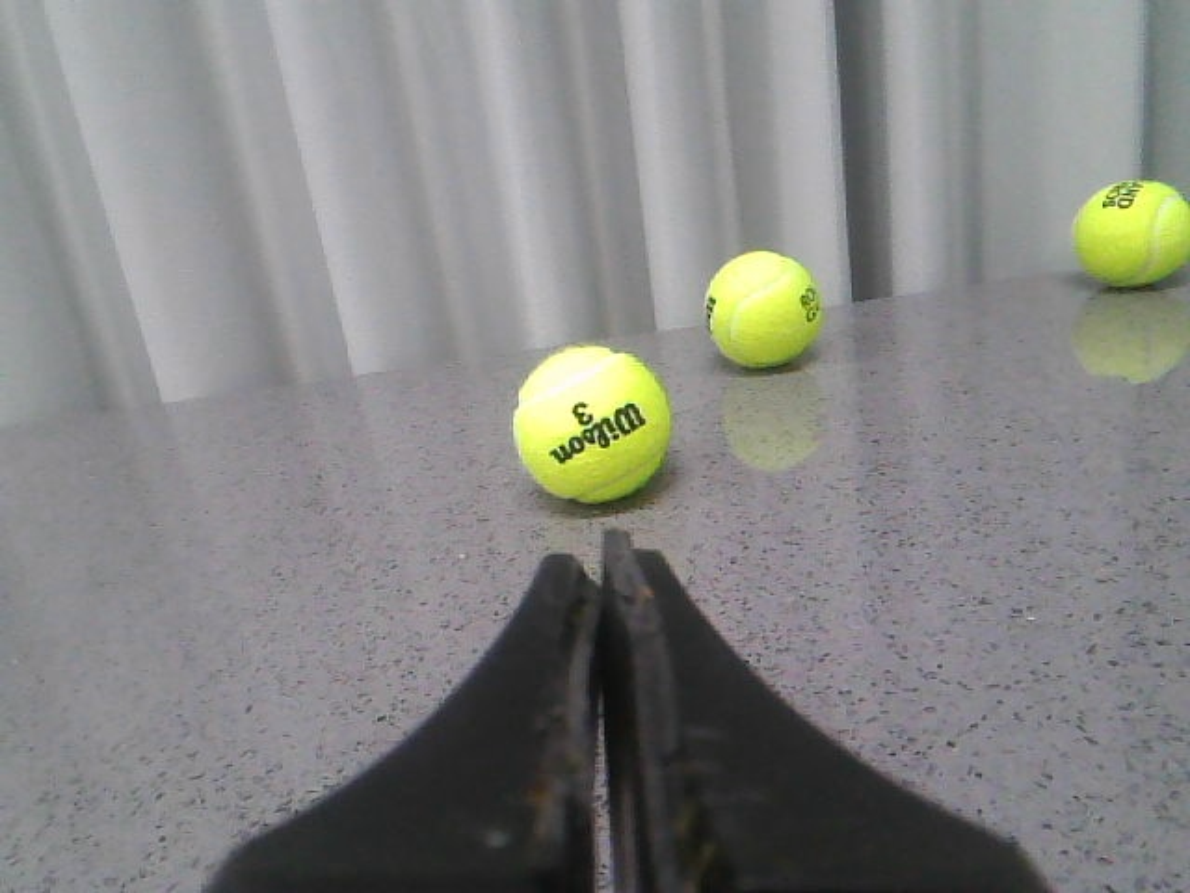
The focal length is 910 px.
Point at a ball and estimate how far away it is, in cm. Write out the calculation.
Pixel: (592, 408)
Opposite edges: (592, 346), (592, 503)
Apparent span = 503 - 346 = 157 px
Real span ~ 6.6 cm
Distance from the camera = focal length * real span / apparent span = 910 * 6.6 / 157 = 38.3 cm
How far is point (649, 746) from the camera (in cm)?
8.0
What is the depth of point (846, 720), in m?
0.245
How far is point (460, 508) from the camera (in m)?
0.416
